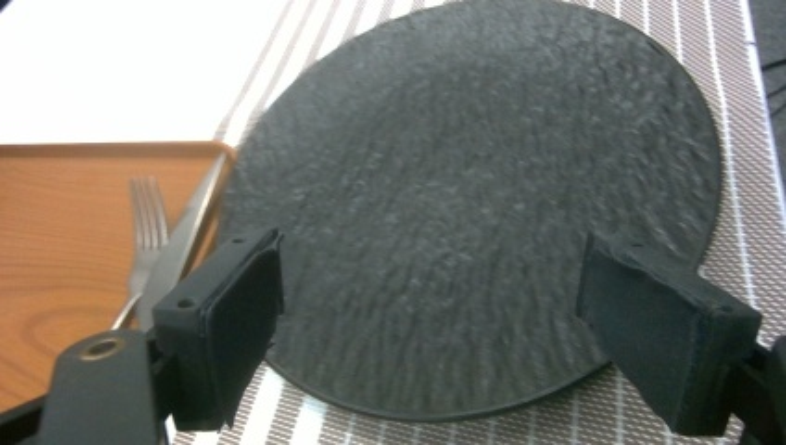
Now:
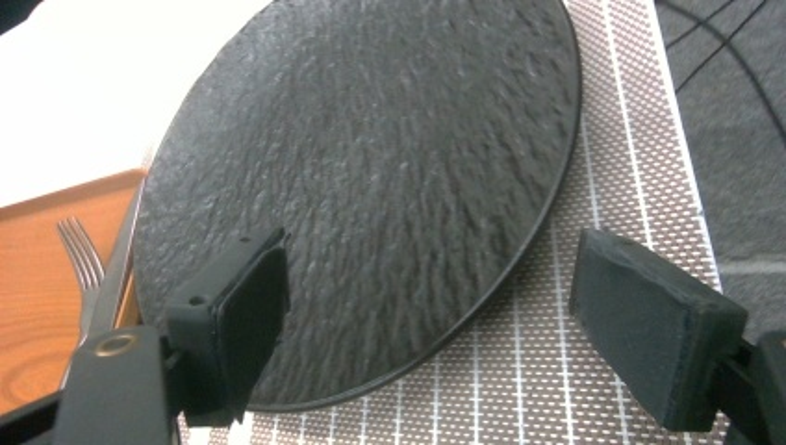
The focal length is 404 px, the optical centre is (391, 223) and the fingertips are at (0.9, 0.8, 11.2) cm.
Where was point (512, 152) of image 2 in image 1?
[642, 223]
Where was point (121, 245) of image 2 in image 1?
[190, 214]
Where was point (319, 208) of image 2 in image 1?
[424, 227]
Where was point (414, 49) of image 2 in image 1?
[537, 101]
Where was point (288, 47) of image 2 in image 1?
[401, 65]
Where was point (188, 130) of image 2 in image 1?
[285, 119]
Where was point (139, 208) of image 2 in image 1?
[219, 182]
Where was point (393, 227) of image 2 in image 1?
[506, 262]
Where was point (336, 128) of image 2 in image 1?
[447, 155]
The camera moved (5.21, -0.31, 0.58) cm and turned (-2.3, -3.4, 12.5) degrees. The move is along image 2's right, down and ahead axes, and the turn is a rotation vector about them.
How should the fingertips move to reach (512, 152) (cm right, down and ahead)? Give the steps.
In image 1: (642, 223)
Lens distortion: small
Corrected for the turn = (642, 223) rotated by (2.3, 3.4, -12.5) degrees = (669, 147)
Shift in x = 669 - 512 = 157 px
Pixels from centre = 669 - 391 = 278 px
Depth = (focal length * move right - pixels from centre * move ahead) / shift = (404 * 5.21 - 278 * 0.58) / 157 = (2104.84 - 161.24) / 157 = 1943.6 / 157 = 12.4 cm
Right of the camera = (x - centre x) * depth / focal length = (512 - 391) * 12.4 / 404 = 3.7 cm
Down from the camera = (y - centre y) * depth / focal length = (152 - 223) * 12.4 / 404 = -2.2 cm
From the fingertips = (right, down, depth) - fingertips = (3.7, -2.2, 12.4) - (0.9, 0.8, 11.2) = (2.8, -3.0, 1.2) cm
Between the fingers? no
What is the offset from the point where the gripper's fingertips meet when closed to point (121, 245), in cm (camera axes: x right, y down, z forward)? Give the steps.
In image 1: (190, 214)
Lens distortion: small
Corrected for the turn = (190, 214) rotated by (2.3, 3.4, -12.5) degrees = (220, 238)
Shift in x = 220 - 121 = 99 px
Pixels from centre = 220 - 391 = -171 px
Depth = (focal length * move right - pixels from centre * move ahead) / shift = (404 * 5.21 - (-171) * 0.58) / 99 = (2104.84 - (-99.18)) / 99 = 2204.02 / 99 = 22.3 cm
Right of the camera: about -15.1 cm
Down from the camera: about 1.2 cm
From the fingertips = (right, down, depth) - fingertips = (-15.1, 1.2, 22.3) - (0.9, 0.8, 11.2) = (-16.0, 0.4, 11.1) cm
Between the fingers? no
